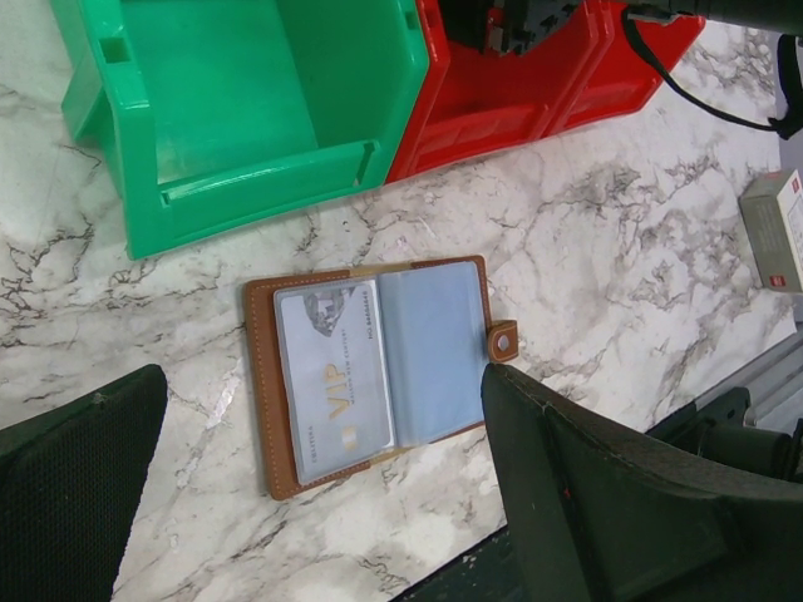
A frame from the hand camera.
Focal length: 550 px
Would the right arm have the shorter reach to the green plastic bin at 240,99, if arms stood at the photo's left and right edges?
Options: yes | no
no
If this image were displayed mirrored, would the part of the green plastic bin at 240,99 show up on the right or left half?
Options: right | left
right
